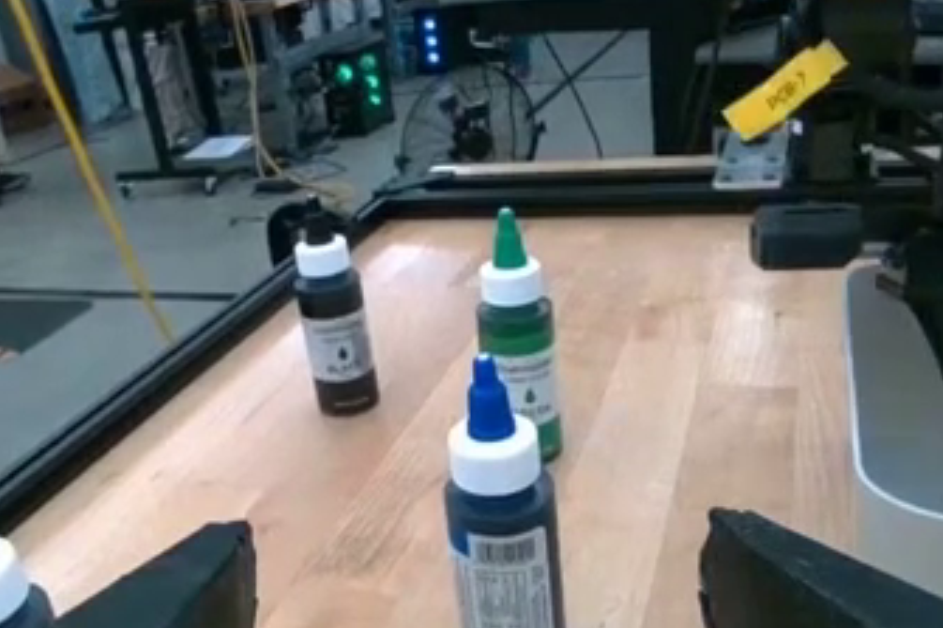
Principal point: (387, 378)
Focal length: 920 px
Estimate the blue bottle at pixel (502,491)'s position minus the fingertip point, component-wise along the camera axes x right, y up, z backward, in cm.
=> 2.4, -1.5, -16.3
